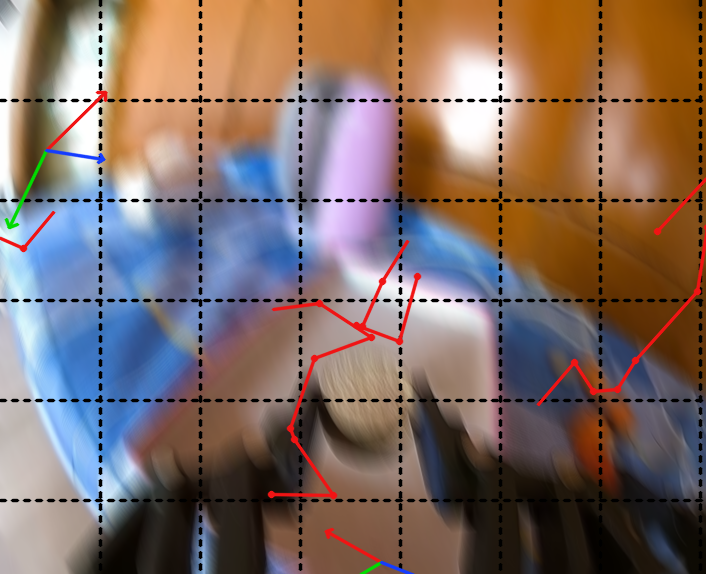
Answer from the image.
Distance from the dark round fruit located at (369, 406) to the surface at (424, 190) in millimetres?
513 mm
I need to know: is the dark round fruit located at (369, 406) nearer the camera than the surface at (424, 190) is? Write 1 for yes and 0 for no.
1
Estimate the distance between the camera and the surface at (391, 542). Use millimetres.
121 mm
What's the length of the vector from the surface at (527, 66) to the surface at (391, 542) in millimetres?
639 mm
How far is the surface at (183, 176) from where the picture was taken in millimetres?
402 mm
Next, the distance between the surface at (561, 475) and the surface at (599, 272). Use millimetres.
552 mm
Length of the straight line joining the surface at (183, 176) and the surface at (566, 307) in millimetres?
650 mm
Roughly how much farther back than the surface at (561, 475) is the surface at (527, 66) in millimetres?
312 mm
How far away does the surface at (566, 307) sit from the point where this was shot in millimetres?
428 mm
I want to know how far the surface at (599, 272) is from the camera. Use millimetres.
434 mm
